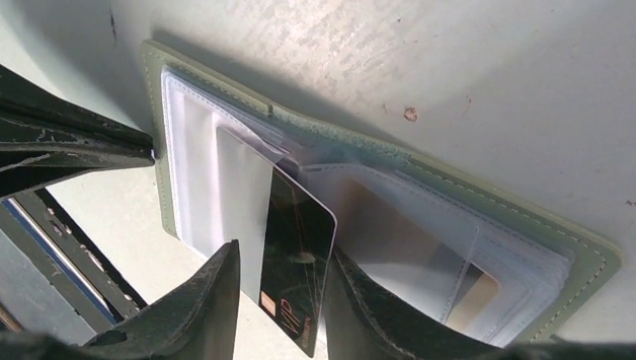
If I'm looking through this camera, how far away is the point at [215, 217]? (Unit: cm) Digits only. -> 17.5
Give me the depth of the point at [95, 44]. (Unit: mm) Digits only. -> 171
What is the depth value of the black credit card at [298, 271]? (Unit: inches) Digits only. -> 6.0
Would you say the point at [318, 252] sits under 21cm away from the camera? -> yes
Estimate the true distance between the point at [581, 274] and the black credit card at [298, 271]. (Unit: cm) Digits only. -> 8.5
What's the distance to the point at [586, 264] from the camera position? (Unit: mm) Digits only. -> 119
